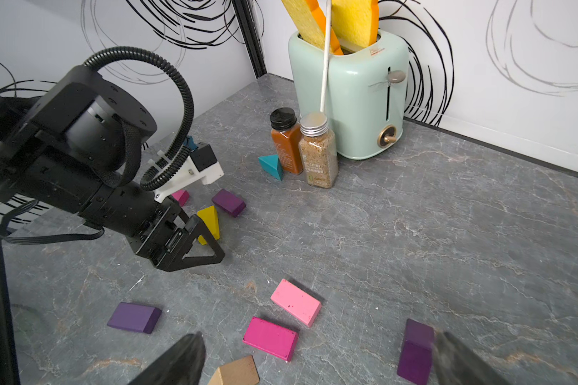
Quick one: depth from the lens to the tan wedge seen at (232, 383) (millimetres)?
254 millimetres
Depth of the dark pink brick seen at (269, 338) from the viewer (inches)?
11.1 inches
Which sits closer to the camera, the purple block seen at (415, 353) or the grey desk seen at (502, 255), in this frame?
the purple block
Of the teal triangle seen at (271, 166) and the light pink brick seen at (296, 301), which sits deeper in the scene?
the teal triangle
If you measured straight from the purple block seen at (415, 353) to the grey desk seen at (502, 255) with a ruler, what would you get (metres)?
0.177 metres
